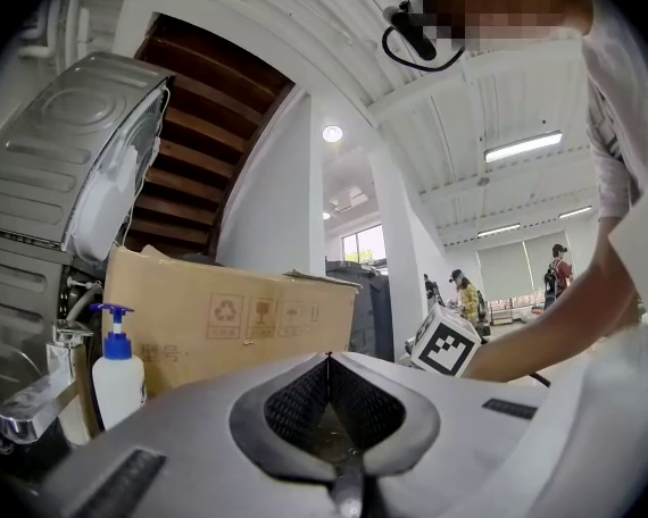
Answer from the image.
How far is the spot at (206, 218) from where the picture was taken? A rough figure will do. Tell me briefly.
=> Estimated at 1.7 metres.
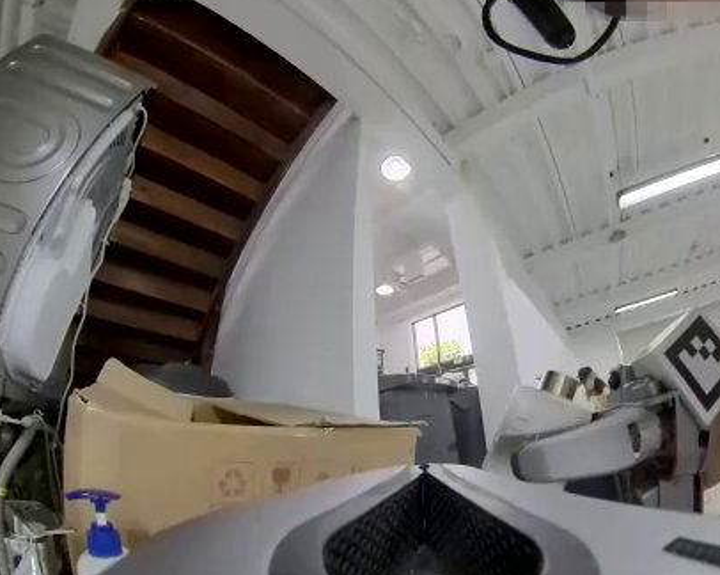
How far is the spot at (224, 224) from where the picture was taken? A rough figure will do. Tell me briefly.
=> Estimated at 1.7 metres.
